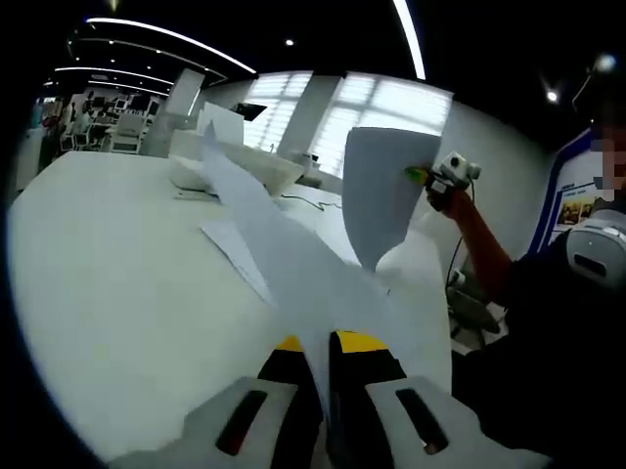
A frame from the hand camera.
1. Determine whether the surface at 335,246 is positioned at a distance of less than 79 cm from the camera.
yes
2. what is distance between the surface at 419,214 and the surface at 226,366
Around 252.4 cm.
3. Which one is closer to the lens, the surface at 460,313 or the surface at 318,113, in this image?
That's the surface at 460,313.
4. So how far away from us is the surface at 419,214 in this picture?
I'd estimate 231.7 cm.
